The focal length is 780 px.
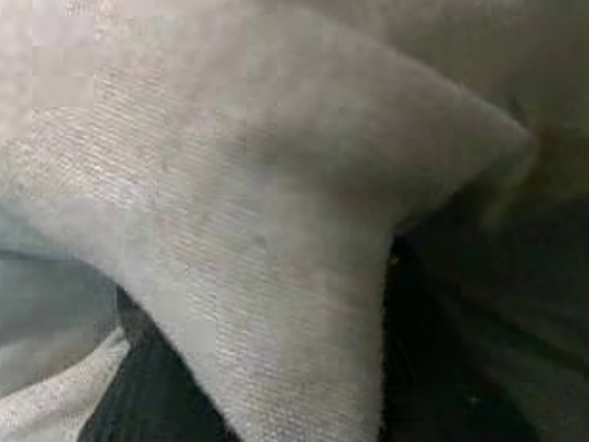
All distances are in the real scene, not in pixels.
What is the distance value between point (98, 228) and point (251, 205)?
0.041ft

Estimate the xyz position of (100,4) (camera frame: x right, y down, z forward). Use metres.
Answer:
(-0.016, -0.017, 0.062)

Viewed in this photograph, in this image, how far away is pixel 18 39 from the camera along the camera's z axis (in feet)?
0.209

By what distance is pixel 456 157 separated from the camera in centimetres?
6.4

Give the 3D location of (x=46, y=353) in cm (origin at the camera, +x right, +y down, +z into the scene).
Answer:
(-3.2, 1.7, 10.0)

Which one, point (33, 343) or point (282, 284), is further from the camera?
point (33, 343)

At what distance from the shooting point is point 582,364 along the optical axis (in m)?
0.091

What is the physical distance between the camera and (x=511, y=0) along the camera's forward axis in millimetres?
66

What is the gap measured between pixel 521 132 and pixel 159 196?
31mm

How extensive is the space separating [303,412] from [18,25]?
0.039 metres

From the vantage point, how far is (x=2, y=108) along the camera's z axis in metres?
0.063

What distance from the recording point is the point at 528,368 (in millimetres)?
93

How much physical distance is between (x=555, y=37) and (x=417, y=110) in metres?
0.017

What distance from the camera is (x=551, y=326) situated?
9.2 centimetres

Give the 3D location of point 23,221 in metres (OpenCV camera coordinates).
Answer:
(-0.024, 0.000, 0.069)

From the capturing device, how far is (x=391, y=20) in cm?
6.3

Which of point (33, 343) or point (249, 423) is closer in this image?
point (249, 423)

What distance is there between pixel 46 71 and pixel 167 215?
0.054ft

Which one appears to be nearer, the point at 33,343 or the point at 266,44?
the point at 266,44

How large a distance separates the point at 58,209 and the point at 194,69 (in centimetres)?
1.6

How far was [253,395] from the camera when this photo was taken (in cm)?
5.8
